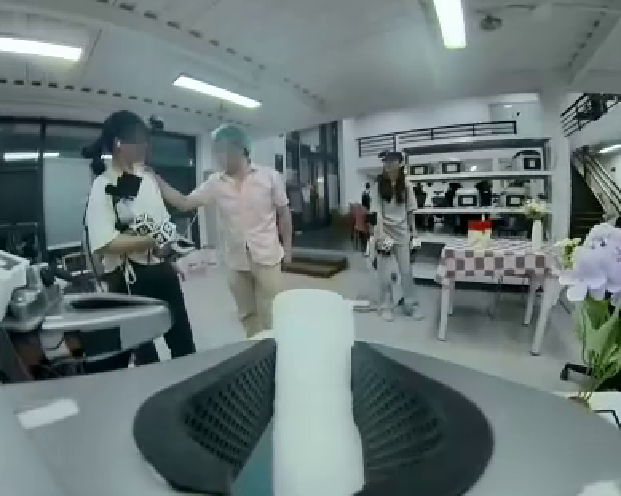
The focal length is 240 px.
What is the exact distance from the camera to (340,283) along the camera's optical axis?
343.5cm

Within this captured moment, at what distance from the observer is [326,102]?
381.9cm

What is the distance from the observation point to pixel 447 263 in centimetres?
163.8

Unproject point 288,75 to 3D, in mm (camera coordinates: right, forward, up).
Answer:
(-323, 2848, 2369)

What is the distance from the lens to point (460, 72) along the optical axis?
2512 mm

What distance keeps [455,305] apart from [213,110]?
4.857 m

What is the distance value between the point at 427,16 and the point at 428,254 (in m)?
3.444

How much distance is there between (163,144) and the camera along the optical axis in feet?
12.936

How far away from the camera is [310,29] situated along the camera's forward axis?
6.231 feet

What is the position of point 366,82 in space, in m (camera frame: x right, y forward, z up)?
(0.822, 3.041, 2.451)

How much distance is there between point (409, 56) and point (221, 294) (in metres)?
3.946

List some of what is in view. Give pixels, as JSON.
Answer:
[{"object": "white roll", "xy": [315, 407]}]

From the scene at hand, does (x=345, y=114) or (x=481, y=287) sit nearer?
(x=481, y=287)

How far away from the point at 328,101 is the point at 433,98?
177.1 cm

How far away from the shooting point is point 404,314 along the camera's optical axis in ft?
7.709

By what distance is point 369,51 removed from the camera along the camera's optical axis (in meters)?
2.274

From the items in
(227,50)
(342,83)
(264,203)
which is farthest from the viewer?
(342,83)
